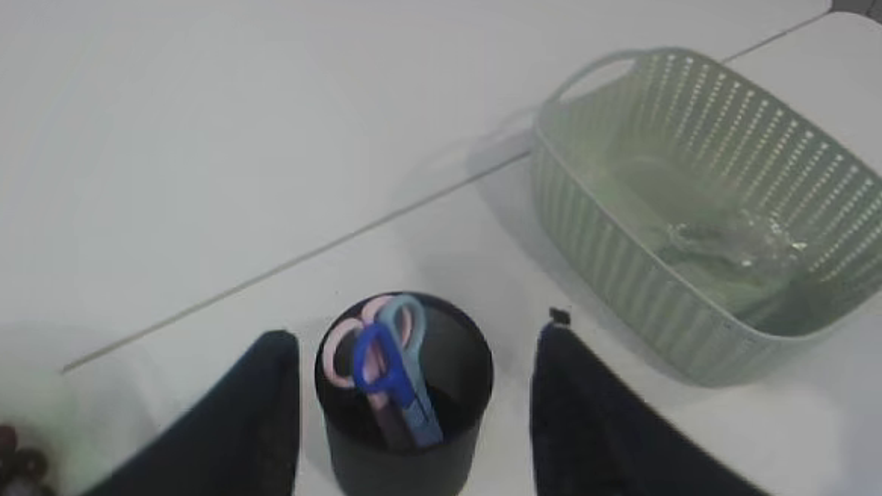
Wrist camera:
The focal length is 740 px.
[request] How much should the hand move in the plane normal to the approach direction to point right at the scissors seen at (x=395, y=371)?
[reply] 0.7 cm to the left, 13.4 cm down
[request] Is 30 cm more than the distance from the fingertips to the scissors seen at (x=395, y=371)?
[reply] yep
